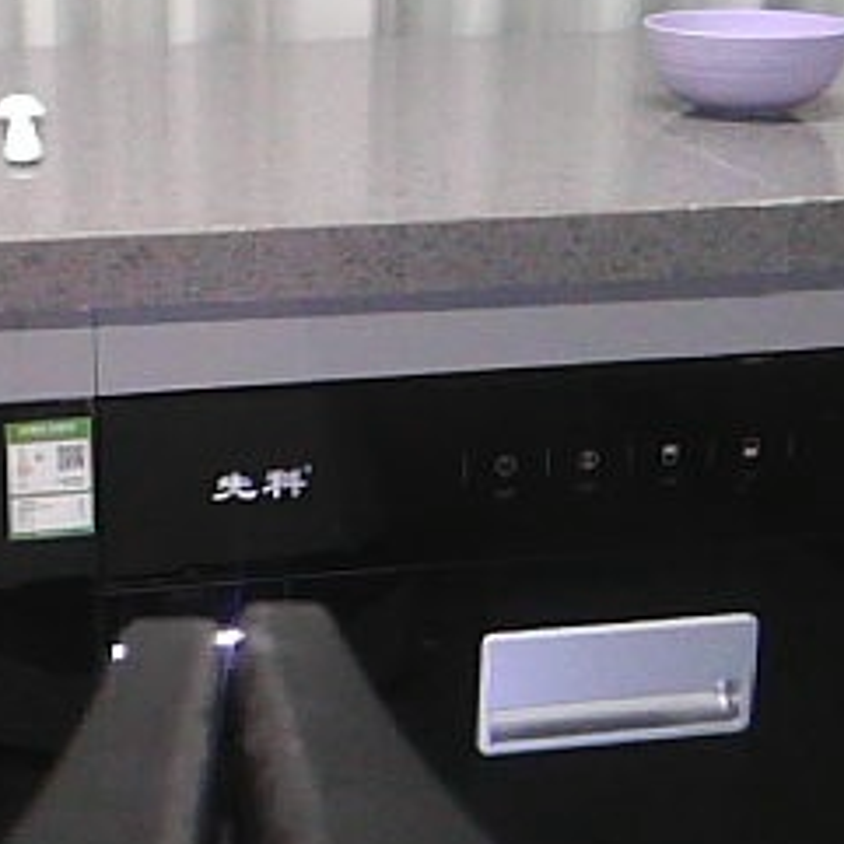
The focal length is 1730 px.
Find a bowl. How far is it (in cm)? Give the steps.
Location: (726, 57)
Edges: (656, 61), (842, 61)
Apparent size = 842 - 656 = 186 px
Physical size ≈ 11.5 cm
Distance = focal length × physical size / apparent size = 1730 × 11.5 / 186 = 107.0 cm
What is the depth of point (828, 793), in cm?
103.2
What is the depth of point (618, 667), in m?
0.981
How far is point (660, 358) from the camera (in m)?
0.914
